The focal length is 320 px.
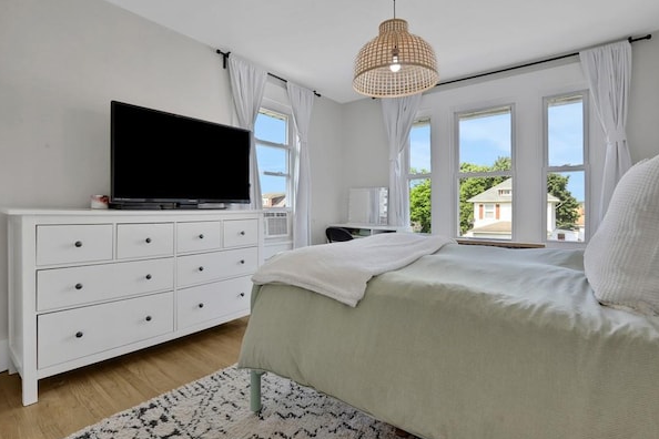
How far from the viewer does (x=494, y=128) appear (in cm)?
371

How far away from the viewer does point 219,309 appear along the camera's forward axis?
2.48 meters

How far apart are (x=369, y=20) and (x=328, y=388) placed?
2726 mm

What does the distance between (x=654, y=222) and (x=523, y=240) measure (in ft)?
9.62

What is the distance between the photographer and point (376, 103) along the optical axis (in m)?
4.41

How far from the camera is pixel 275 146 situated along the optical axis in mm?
3820

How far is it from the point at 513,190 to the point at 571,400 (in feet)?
10.7

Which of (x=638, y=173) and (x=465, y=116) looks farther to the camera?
(x=465, y=116)

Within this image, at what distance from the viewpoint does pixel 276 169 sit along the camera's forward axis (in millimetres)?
3884

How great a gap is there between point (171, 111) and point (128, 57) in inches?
18.7

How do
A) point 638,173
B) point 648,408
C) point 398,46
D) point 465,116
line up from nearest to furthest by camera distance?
point 648,408
point 638,173
point 398,46
point 465,116

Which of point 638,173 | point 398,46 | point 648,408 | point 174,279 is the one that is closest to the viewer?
point 648,408

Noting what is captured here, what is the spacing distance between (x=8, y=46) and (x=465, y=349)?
2.99 meters

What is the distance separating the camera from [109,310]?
191cm

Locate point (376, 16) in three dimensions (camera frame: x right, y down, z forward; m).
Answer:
(0.38, -1.65, 2.57)

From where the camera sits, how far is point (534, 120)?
3.42 meters

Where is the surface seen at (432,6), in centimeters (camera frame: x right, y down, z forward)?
(79, -165, 244)

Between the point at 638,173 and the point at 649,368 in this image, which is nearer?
the point at 649,368

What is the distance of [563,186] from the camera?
3326 millimetres

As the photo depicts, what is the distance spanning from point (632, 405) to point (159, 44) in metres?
3.46

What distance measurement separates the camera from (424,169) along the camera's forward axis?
418 centimetres

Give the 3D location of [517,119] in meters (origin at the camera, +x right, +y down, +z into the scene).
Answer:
(2.09, -1.12, 3.51)

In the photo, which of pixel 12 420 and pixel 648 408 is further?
pixel 12 420
